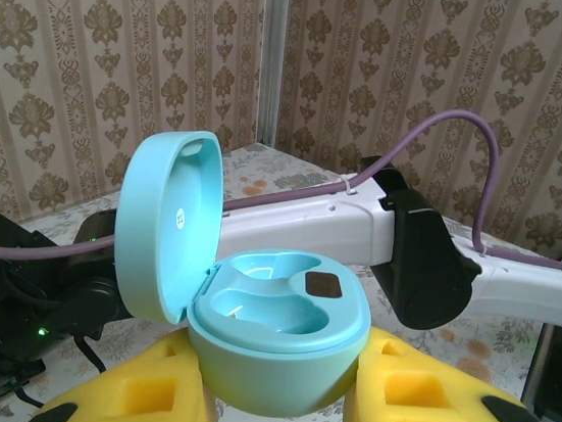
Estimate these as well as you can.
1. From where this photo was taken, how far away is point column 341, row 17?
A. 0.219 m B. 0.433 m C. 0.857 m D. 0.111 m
C.
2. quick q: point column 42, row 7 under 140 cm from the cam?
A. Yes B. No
A.
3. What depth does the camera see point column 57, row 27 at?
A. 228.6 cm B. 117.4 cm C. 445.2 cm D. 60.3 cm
D.
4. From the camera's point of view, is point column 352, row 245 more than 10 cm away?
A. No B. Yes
B.
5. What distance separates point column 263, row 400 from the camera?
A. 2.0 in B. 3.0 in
B.
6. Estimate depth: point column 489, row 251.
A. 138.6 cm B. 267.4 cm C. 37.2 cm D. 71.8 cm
C.
